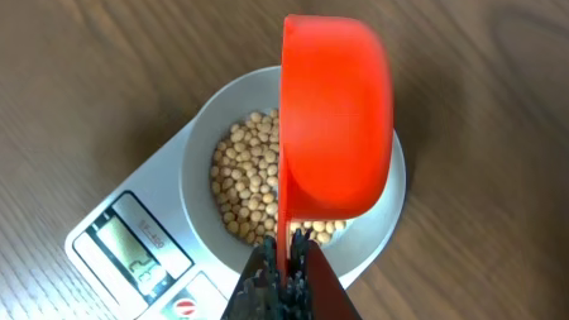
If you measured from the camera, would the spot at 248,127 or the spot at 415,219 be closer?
The spot at 248,127.

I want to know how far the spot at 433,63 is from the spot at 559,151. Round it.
12 centimetres.

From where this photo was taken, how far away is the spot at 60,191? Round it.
29 centimetres.

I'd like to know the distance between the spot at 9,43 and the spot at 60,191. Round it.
12 centimetres.

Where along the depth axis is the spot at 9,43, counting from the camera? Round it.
31 centimetres.

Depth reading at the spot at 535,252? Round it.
31 centimetres.

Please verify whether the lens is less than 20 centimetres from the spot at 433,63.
No.

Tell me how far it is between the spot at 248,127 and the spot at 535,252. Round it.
23 centimetres.

